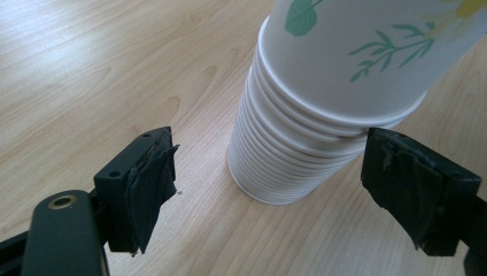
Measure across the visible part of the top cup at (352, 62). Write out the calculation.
Physical span ≈ 6.1 cm
Endpoints: (264, 62), (453, 62)
Span in pixels = 453 - 264 = 189 px
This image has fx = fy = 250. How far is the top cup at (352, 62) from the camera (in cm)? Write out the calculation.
Distance = focal length * physical span / span in pixels = 250 * 6.1 / 189 = 8.1 cm
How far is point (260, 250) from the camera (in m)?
0.164
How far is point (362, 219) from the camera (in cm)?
18.7
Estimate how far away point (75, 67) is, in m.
0.210
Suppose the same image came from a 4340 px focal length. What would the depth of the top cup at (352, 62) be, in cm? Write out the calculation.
Distance = focal length * physical span / span in pixels = 4340 * 6.1 / 189 = 140.1 cm
